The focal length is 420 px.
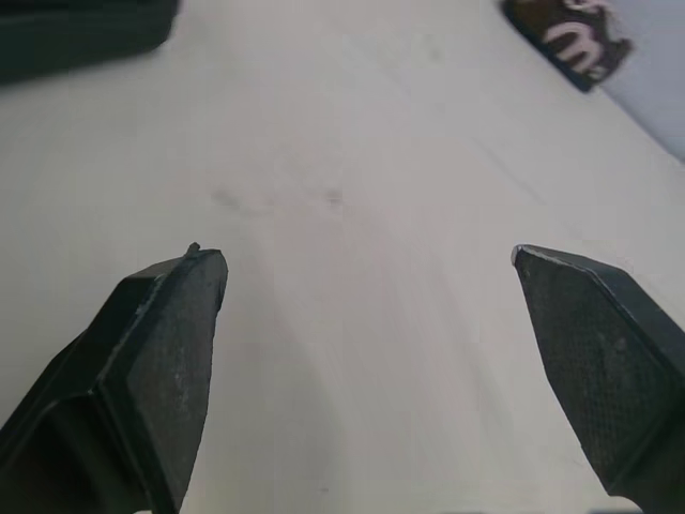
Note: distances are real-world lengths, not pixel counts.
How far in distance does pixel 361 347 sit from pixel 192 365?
0.250 ft

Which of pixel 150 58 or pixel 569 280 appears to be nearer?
pixel 569 280

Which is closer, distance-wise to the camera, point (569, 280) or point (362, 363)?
point (569, 280)

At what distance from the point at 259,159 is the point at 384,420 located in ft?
0.370

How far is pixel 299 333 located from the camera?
5.23 inches

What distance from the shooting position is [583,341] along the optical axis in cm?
7.2

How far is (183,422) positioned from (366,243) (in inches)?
4.60

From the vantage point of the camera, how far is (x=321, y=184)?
18.4cm

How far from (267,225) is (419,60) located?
25.1 cm

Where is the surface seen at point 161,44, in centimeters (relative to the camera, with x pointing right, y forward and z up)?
(-7.5, 17.1, 8.8)

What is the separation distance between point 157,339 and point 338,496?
0.074 metres

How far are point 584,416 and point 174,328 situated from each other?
0.071m

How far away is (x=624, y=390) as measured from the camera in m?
0.063

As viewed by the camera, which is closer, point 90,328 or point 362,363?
point 90,328

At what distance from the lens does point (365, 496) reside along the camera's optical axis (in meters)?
0.113

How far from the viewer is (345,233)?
0.173m

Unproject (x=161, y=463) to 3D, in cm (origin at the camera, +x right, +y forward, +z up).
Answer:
(-2.7, 6.2, -3.1)

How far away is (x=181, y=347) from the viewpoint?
0.070 metres

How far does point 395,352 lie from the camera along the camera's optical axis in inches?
5.84

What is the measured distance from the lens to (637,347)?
0.197ft

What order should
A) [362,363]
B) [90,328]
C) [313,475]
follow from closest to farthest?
1. [90,328]
2. [313,475]
3. [362,363]

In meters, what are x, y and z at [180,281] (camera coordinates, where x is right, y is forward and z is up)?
(-0.028, 0.073, -0.004)

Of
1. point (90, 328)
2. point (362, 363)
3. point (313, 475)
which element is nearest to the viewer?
point (90, 328)
